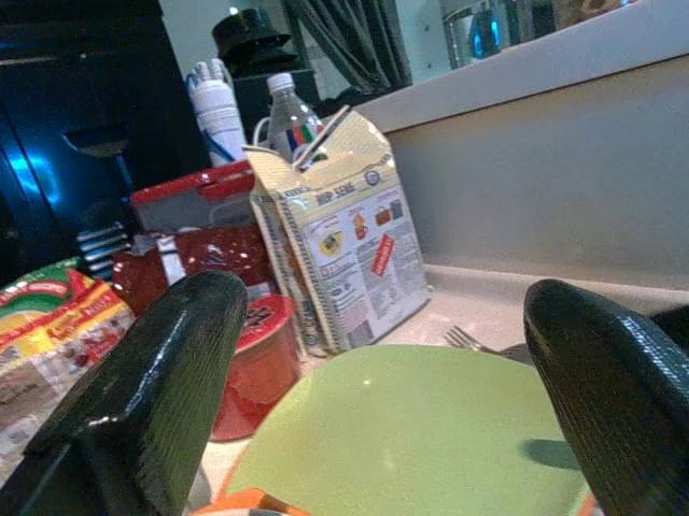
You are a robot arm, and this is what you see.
- Depth reading at the point at (654, 132) (cm)?
- Around 29.8 cm.
- Depth reading at the point at (94, 206) (cm)?
- Around 51.1 cm.
- Depth reading at the point at (567, 135) (cm)?
- Around 34.3 cm.
- Depth reading at the point at (370, 401) (cm)?
- Around 34.8 cm.
